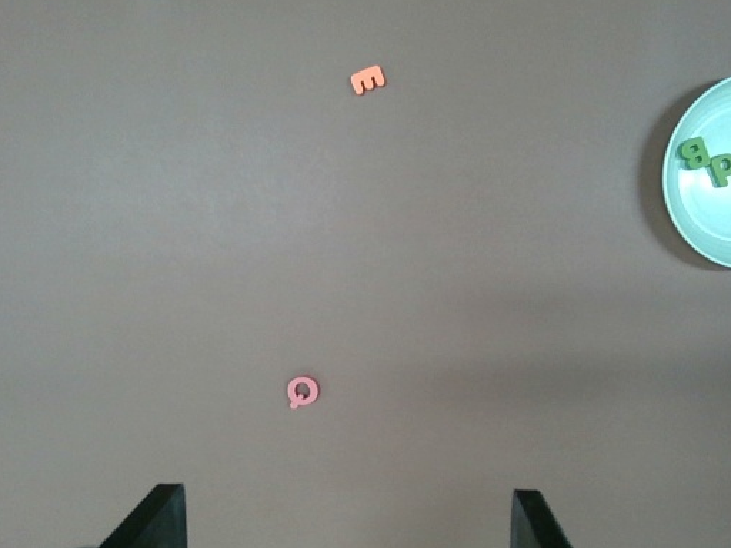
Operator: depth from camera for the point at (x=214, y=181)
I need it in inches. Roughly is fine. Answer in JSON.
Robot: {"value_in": 23}
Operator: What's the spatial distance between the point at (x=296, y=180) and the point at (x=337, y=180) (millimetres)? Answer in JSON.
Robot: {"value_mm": 43}
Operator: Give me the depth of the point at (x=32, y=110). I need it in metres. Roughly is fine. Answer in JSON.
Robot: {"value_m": 0.59}
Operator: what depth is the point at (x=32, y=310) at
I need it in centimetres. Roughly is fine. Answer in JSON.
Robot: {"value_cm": 61}
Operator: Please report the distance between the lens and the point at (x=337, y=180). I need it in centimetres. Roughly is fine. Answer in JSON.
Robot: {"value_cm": 59}
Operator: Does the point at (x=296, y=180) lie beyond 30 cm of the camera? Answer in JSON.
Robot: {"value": true}
